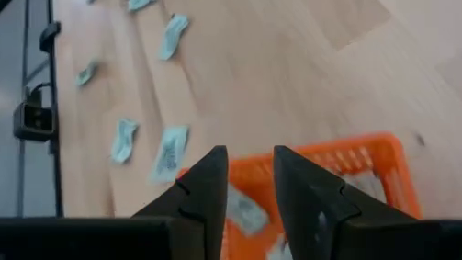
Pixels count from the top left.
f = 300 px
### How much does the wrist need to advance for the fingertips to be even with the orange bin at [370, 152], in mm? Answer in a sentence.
Projected onto the approach axis, the distance from the fingertips to the orange bin at [370, 152] comes to 62 mm.

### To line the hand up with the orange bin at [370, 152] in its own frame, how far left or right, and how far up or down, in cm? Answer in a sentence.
The in-plane displacement from the gripper axis to the orange bin at [370, 152] amounts to 7.9 cm to the right and 3.2 cm down.

